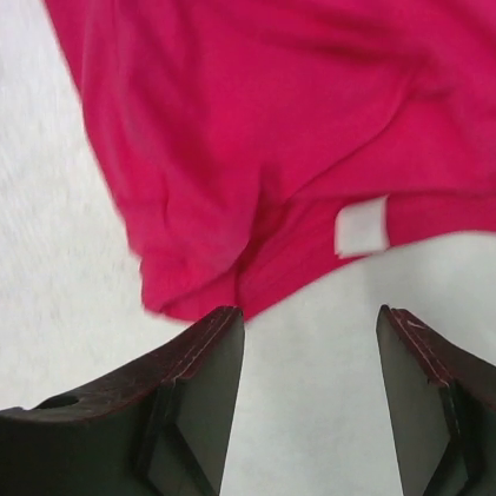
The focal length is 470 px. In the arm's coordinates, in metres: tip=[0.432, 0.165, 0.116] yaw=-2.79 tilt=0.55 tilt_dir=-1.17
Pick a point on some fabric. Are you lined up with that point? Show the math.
Fabric: at (256, 104)
Going straight down, the gripper lands at: (311, 224)
Gap right in the image ≈ -0.029 m
Gap up in the image ≈ 0.062 m
Image right, in the arm's axes = (cos(yaw), sin(yaw)) = (cos(-2.79), sin(-2.79)) = (-0.939, -0.344)
Image up, in the arm's axes = (-sin(yaw), cos(yaw)) = (0.344, -0.939)
Move = gap right × image right + gap up × image up = -0.029 × (-0.939, -0.344) + 0.062 × (0.344, -0.939) = (0.049, -0.048) m
Goal = tip + move = (0.432, 0.165) + (0.049, -0.048) = (0.481, 0.117) m
Distance to move = √(0.049² + (-0.048)²) = 0.069 m
Lined up (within 0.02 m)? 0.069 ≥ 0.02, so no
